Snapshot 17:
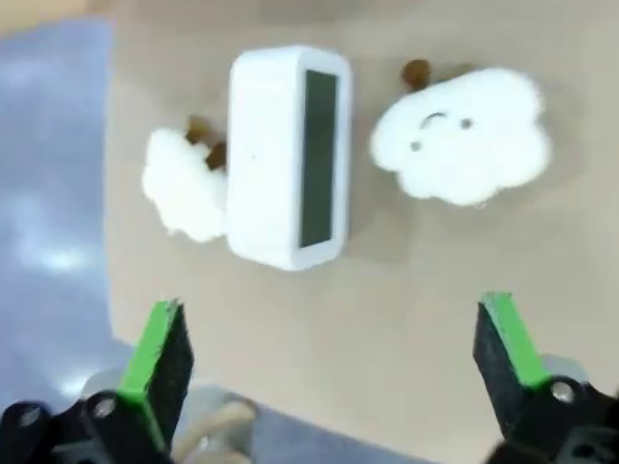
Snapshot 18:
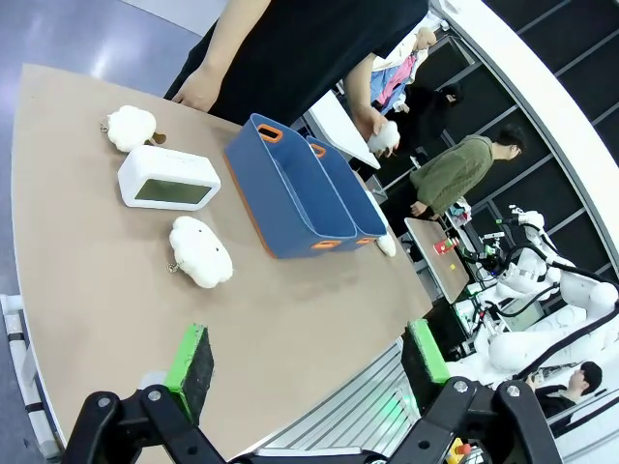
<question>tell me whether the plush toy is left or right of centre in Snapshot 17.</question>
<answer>right</answer>
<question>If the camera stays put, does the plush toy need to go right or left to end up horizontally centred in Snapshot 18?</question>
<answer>right</answer>
